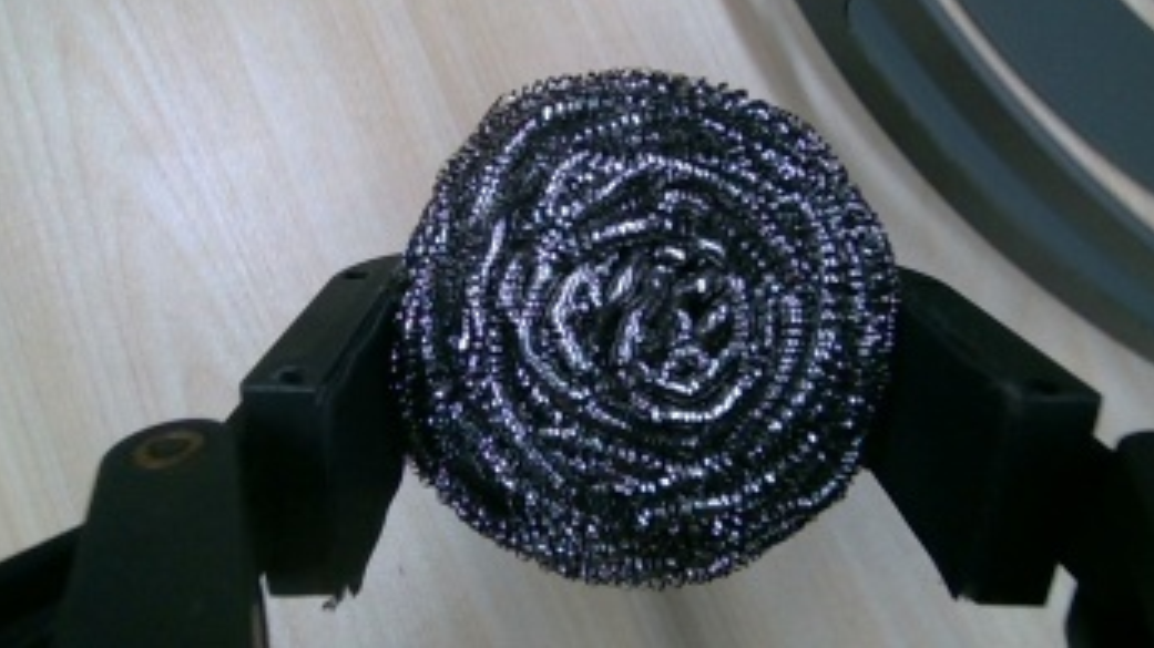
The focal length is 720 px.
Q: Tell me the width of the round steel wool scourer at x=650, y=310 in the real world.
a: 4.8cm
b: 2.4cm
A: a
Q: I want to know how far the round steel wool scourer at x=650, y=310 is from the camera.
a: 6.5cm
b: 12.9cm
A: a
